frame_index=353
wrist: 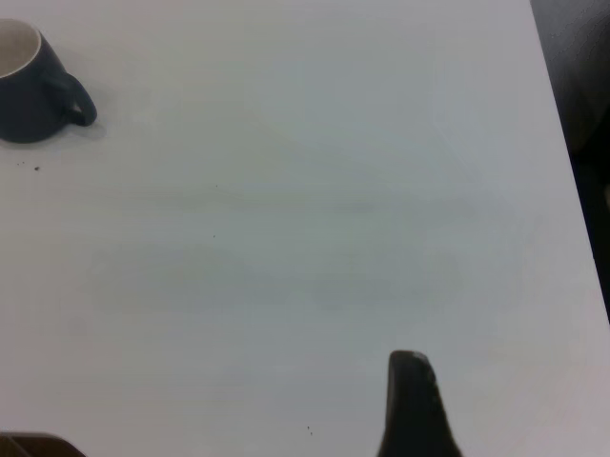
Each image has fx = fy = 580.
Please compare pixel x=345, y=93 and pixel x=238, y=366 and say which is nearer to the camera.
pixel x=238, y=366
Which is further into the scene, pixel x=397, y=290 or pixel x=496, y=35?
pixel x=496, y=35
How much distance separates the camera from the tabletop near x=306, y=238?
52.5 cm
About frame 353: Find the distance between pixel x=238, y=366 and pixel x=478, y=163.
30.2 cm
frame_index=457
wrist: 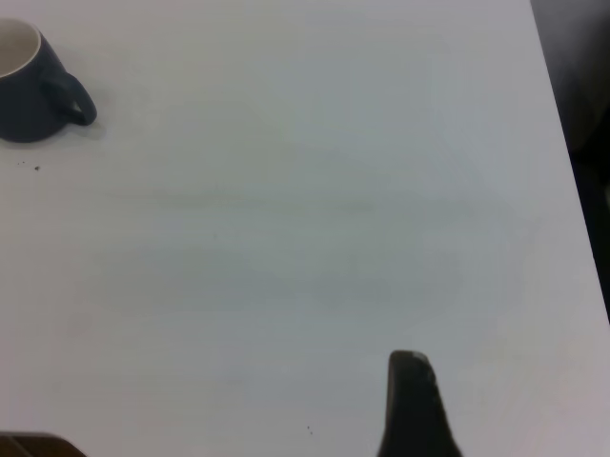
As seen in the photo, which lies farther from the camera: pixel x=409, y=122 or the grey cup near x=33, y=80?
pixel x=409, y=122
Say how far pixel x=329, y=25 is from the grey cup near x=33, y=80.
32.2 cm
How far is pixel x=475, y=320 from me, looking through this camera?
48.8 cm
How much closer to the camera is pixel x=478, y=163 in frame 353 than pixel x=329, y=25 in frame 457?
9.2 cm
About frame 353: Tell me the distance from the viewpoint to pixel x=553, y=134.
58.7 cm
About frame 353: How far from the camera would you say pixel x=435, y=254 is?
51.8 cm
